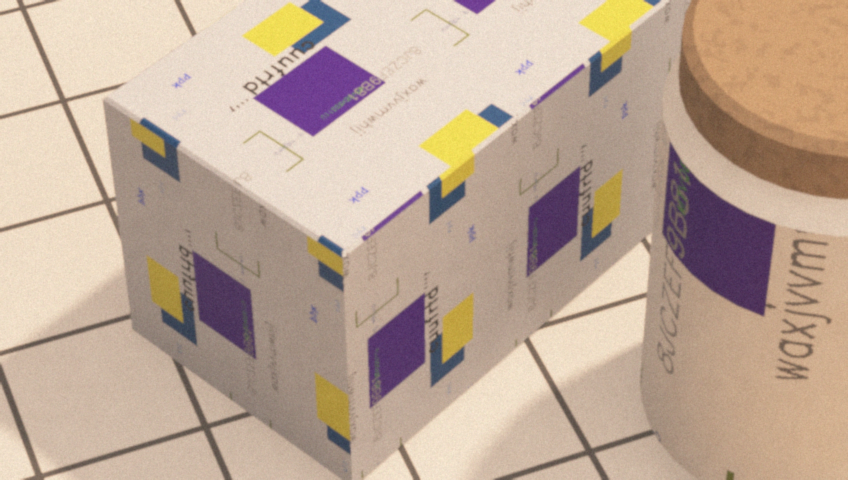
- point (711, 10) vs point (214, 11) closest: Point (711, 10)
- Euclidean distance point (642, 176) to point (666, 230): 7.4 cm
- distance camera to point (642, 176): 59.7 cm
- point (662, 174) camera distance: 52.0 cm
- point (214, 11)–point (386, 155) distance: 15.5 cm
- Distance (point (466, 277), point (662, 174)): 5.6 cm
- depth at point (466, 277): 55.5 cm
- depth to point (666, 230): 52.4 cm
